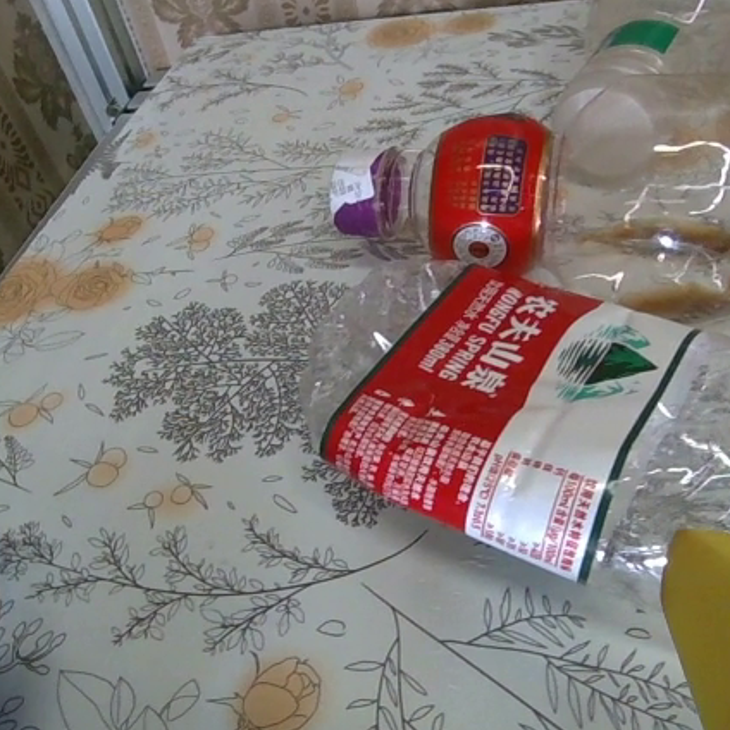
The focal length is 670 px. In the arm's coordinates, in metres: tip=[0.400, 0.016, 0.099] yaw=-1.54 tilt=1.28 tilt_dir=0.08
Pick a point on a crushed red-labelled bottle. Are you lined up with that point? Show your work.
Crushed red-labelled bottle: at (525, 419)
Where the gripper would land if lowered vertically: below the image
Offset right in the image: about 0.042 m
Offset up in the image: about 0.051 m
Image right, in the arm's axes = (cos(yaw), sin(yaw)) = (cos(-1.54), sin(-1.54)) = (0.031, -1.000)
Image up, in the arm's axes = (-sin(yaw), cos(yaw)) = (1.000, 0.031)
Move = offset right * image right + offset up * image up = 0.042 * (0.031, -1.000) + 0.051 * (1.000, 0.031) = (0.052, -0.040) m
Goal = tip + move = (0.400, 0.016) + (0.052, -0.040) = (0.452, -0.024) m
Length of the move = sqrt(0.052^2 + (-0.040)^2) = 0.066 m
Lined up (within 0.02 m)? 0.066 >= 0.02, so no
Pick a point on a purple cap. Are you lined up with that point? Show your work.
Purple cap: at (357, 217)
Where the gripper would land if lowered vertically: below the image
Offset right in the image: about 0.007 m
Offset up in the image: about 0.161 m
Image right, in the arm's axes = (cos(yaw), sin(yaw)) = (cos(-1.54), sin(-1.54)) = (0.031, -1.000)
Image up, in the arm's axes = (-sin(yaw), cos(yaw)) = (1.000, 0.031)
Move = offset right * image right + offset up * image up = 0.007 * (0.031, -1.000) + 0.161 * (1.000, 0.031) = (0.161, -0.002) m
Goal = tip + move = (0.400, 0.016) + (0.161, -0.002) = (0.561, 0.014) m
Length of the move = sqrt(0.161^2 + (-0.002)^2) = 0.161 m
Lined up (within 0.02 m)? 0.161 >= 0.02, so no
